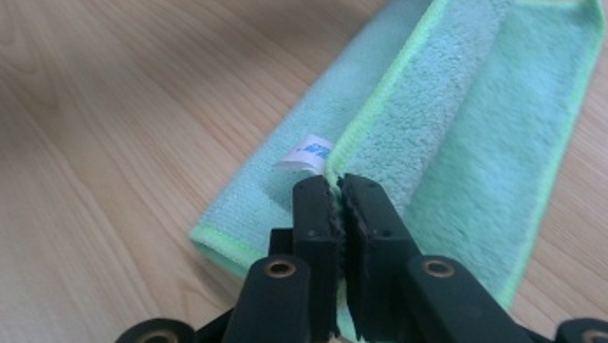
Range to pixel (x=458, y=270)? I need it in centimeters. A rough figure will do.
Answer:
7 centimeters
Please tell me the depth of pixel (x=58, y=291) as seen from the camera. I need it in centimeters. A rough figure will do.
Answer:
16 centimeters
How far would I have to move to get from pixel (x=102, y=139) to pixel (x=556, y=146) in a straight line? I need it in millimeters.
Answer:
240 millimeters
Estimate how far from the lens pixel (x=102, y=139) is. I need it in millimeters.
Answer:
207 millimeters
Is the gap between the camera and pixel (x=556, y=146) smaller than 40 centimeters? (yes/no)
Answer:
yes
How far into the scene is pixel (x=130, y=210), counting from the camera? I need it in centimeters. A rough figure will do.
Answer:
18 centimeters
